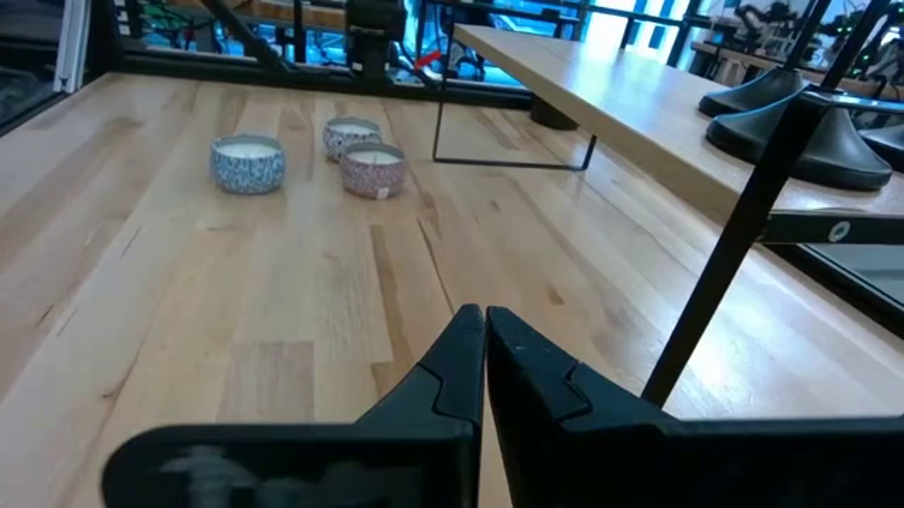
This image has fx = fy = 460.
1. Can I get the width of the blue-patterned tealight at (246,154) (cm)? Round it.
6 centimeters
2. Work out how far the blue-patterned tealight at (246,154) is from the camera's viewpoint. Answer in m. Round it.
0.38 meters
